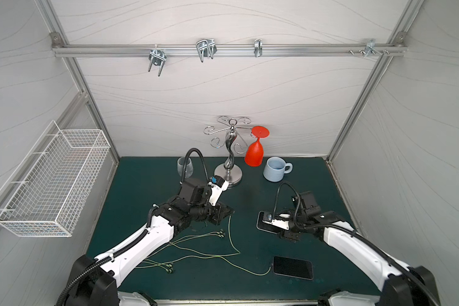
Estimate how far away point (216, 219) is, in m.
0.693
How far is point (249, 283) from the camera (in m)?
0.838
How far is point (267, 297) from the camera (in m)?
0.800
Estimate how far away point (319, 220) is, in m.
0.610
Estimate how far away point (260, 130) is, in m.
0.941
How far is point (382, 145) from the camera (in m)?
0.903
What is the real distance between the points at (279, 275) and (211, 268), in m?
0.257
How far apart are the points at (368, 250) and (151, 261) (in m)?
0.721
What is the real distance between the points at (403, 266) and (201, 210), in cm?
48.1
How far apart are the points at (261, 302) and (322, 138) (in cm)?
85.6
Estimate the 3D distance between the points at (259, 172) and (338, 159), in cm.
45.3
